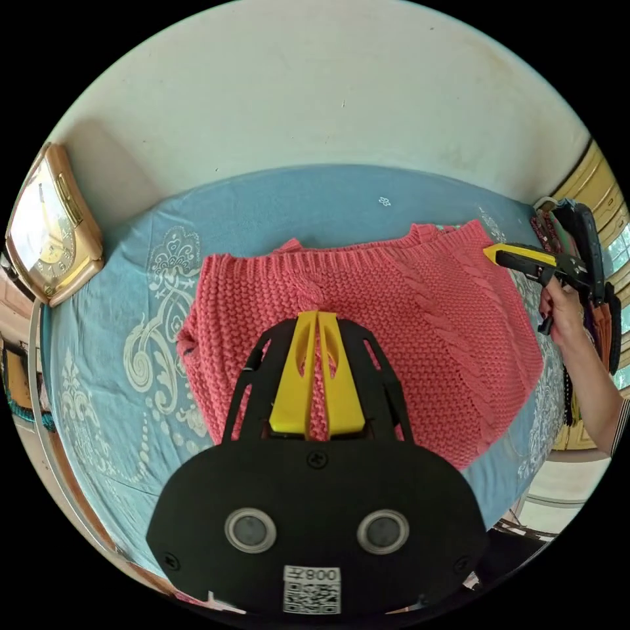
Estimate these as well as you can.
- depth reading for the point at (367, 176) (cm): 35.1
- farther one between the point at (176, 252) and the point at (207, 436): point at (176, 252)
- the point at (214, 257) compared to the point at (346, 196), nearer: point at (214, 257)
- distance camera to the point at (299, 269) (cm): 23.9
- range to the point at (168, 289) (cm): 24.9
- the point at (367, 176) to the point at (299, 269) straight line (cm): 33.1
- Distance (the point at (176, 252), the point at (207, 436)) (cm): 31.0
